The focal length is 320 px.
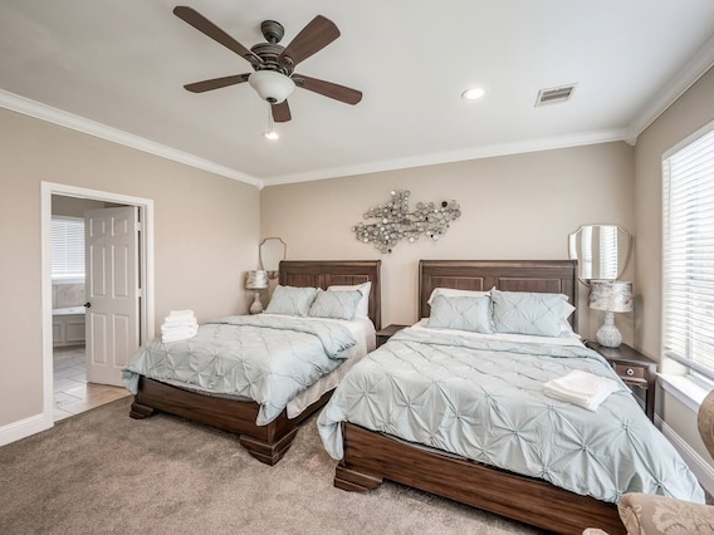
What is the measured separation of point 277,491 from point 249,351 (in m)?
0.94

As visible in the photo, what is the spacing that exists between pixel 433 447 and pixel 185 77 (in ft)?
9.38

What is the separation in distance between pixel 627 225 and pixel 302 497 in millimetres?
3668

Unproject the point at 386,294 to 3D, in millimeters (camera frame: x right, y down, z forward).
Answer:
(378, 347, 4165)

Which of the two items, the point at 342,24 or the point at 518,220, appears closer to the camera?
the point at 342,24

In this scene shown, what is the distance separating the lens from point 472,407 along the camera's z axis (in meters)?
1.70

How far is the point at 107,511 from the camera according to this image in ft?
5.81

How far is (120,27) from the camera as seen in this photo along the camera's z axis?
1.73 m

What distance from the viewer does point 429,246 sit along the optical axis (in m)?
3.94

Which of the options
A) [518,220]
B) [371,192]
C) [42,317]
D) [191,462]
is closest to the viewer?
[191,462]

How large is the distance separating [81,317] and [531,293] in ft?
22.2

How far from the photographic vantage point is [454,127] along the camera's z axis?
3.09 m

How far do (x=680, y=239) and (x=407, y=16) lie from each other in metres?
2.49

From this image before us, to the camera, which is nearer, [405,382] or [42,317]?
[405,382]

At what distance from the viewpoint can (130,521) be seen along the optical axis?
1.71 m

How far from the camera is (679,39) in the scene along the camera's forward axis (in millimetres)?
1884

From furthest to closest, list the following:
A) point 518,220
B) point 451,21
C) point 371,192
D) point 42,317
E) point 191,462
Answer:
point 371,192 → point 518,220 → point 42,317 → point 191,462 → point 451,21

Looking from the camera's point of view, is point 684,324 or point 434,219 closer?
point 684,324

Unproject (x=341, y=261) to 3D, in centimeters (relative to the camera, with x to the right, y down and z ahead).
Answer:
(-22, -8, 435)

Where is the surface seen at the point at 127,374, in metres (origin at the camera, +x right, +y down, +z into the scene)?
(-2.01, 0.94, 2.78)

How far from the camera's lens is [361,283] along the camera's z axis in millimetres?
4186

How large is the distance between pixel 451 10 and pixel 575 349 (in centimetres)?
230

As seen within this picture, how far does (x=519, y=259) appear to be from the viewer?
3.54m
